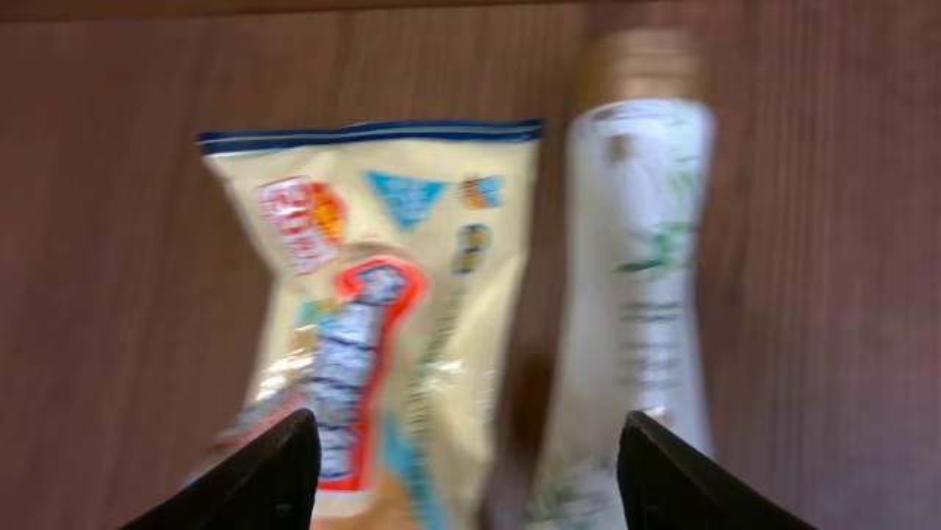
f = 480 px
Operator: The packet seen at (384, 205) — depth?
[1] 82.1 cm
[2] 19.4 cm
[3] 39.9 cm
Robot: [2] 19.4 cm
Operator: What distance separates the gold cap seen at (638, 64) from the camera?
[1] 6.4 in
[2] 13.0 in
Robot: [1] 6.4 in
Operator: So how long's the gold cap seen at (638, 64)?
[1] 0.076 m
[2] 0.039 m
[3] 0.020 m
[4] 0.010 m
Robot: [2] 0.039 m
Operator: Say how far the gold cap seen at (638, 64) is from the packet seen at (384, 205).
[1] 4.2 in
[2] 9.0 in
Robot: [1] 4.2 in
